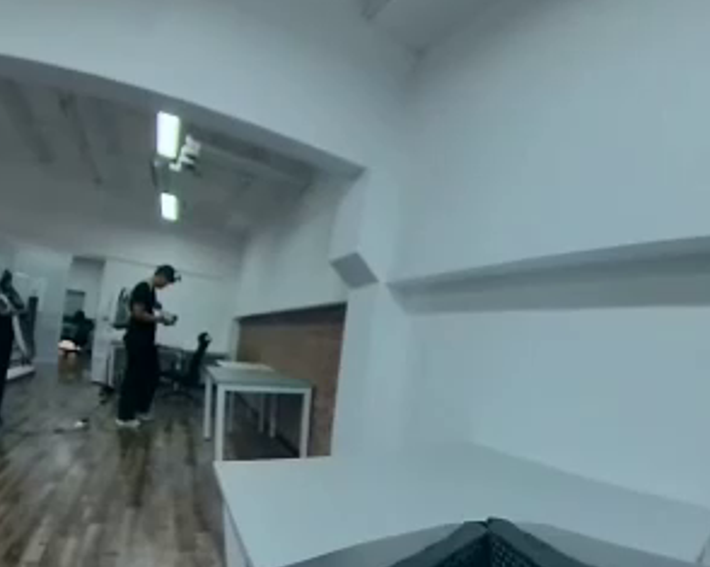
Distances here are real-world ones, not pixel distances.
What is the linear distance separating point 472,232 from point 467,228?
0.157 feet

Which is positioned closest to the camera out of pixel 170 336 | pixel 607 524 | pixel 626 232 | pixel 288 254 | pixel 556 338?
pixel 607 524

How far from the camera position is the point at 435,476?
94.3 centimetres

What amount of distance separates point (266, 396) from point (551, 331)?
3646 mm

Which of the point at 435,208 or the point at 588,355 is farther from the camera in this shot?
the point at 435,208

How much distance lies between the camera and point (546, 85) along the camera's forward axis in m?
1.26

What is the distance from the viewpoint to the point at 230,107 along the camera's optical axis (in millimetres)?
1831

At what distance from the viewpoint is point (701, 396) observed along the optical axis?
2.106 ft

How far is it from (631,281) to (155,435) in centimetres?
420.5

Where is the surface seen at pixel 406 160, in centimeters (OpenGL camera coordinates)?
(27.4, 71.5, -209.5)

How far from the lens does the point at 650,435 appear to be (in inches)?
29.12

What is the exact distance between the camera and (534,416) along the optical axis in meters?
1.13

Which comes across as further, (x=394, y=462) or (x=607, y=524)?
(x=394, y=462)

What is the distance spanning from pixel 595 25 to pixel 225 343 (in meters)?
6.11

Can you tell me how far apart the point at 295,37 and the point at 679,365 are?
94.49 inches

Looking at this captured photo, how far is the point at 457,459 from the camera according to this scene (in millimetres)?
1110

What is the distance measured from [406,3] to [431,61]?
1.259 feet

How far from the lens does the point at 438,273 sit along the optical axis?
1592 mm

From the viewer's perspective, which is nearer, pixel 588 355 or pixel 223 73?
pixel 588 355

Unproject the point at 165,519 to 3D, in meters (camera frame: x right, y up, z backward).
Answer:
(-1.233, -1.345, -1.956)

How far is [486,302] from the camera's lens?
1.48 meters

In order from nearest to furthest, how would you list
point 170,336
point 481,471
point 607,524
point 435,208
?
point 607,524 < point 481,471 < point 435,208 < point 170,336

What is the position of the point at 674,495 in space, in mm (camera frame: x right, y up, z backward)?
(830, -572, -624)
